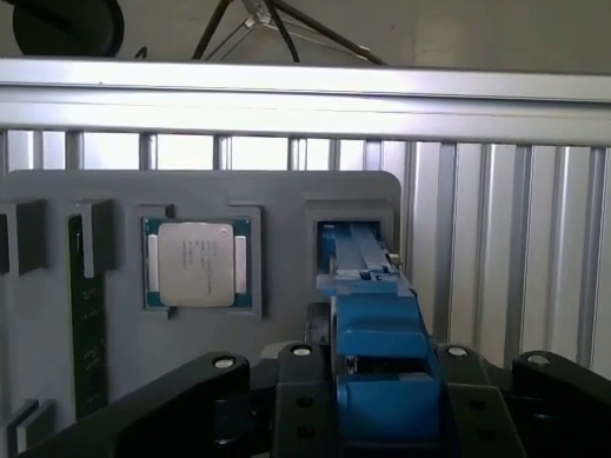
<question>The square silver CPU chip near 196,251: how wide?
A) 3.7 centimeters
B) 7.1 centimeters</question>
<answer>A</answer>
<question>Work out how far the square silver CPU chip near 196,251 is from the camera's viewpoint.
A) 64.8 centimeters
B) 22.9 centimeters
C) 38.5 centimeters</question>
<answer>B</answer>
